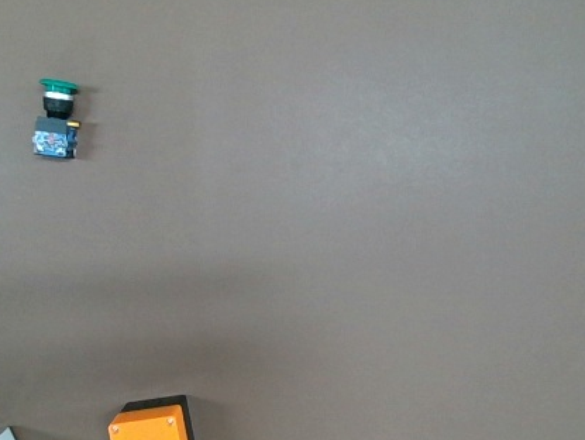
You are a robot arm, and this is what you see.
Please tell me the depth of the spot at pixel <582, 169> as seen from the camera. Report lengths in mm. About 596 mm.
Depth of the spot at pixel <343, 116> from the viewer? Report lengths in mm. About 592 mm.
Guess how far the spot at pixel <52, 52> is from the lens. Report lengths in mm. About 587 mm.
